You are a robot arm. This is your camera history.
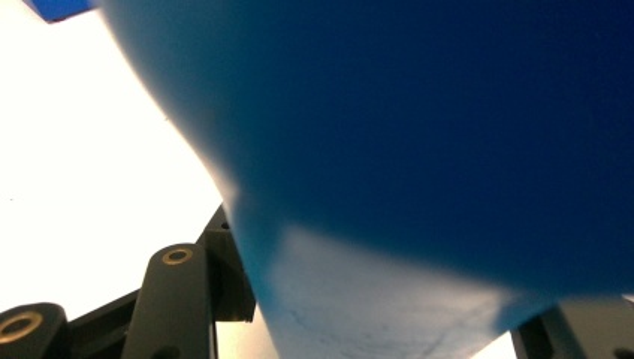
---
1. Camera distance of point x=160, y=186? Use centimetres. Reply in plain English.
That's 19.7 centimetres.
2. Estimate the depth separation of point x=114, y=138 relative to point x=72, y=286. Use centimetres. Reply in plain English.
The gap is 5.9 centimetres.
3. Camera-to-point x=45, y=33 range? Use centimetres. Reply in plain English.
About 29.3 centimetres from the camera.
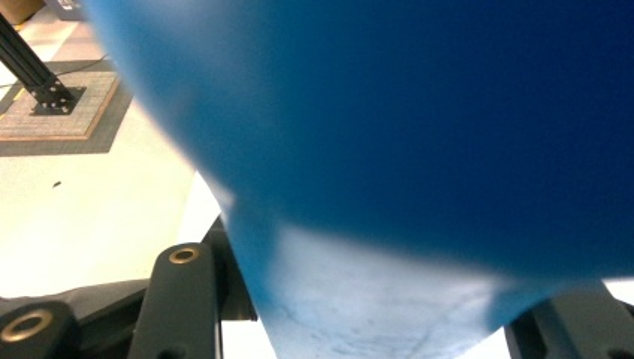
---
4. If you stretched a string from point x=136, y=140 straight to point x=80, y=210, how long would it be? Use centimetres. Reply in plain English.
It's about 32.4 centimetres.
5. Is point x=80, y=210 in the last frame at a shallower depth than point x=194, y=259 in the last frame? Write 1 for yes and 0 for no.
0
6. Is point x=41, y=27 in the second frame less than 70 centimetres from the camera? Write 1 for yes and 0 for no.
0
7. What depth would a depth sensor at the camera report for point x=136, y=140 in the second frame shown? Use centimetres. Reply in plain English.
Approximately 121.0 centimetres.
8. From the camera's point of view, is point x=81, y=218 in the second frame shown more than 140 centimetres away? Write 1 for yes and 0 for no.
0
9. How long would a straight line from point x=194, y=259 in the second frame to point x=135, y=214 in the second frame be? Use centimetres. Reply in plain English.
The distance is about 107.7 centimetres.
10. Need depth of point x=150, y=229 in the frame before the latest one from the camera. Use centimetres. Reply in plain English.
It's about 18.0 centimetres away.
